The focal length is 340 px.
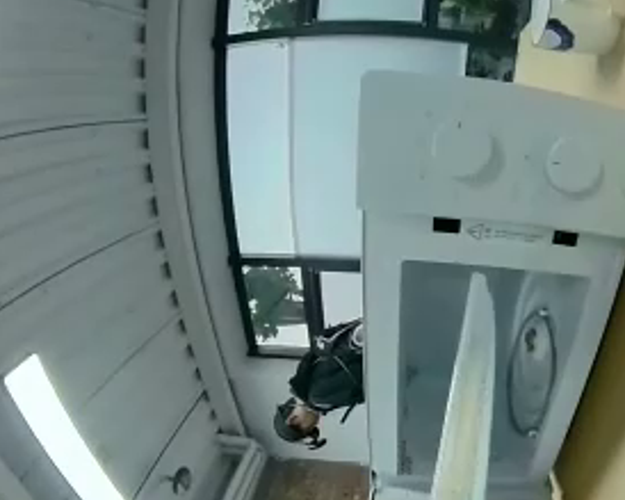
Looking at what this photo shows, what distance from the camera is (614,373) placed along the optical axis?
22.9 cm

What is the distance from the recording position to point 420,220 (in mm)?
263

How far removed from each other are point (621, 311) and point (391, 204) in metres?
0.244

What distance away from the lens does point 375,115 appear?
23.5 centimetres

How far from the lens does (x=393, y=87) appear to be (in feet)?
0.746

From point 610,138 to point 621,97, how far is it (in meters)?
0.180

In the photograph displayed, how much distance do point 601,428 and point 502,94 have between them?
1.078 feet

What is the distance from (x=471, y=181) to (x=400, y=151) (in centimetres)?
5.2

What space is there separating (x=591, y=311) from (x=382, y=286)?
7.52 inches

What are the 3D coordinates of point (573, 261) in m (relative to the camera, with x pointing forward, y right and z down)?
(0.230, 0.206, -0.003)

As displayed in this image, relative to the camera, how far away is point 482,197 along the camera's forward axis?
0.228 m

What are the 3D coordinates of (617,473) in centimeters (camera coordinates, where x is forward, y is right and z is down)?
(18.3, 26.9, 19.6)

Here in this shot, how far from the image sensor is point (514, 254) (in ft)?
0.808

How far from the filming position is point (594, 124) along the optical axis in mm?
186

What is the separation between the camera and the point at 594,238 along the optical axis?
0.220 meters

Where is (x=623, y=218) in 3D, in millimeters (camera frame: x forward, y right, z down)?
(187, 214, -40)

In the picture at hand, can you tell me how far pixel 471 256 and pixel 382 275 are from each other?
0.074 meters

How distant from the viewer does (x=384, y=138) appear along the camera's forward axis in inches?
9.34
